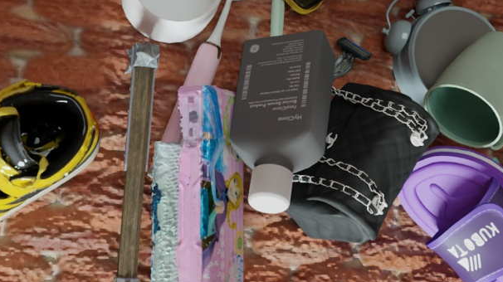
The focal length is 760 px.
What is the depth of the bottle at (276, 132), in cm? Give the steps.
Edges: (289, 34), (268, 214)
Physical span ≈ 16.7 cm
Span in the image = √((289 - 268)² + (214 - 34)²) = 181 px
Depth = focal length × physical span / span in the image = 760 × 16.7 / 181 = 70.1 cm
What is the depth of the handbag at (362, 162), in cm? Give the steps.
Edges: (393, 90), (324, 239)
Physical span ≈ 15.6 cm
Span in the image = √((393 - 324)² + (239 - 90)²) = 164 px
Depth = focal length × physical span / span in the image = 760 × 15.6 / 164 = 72.3 cm
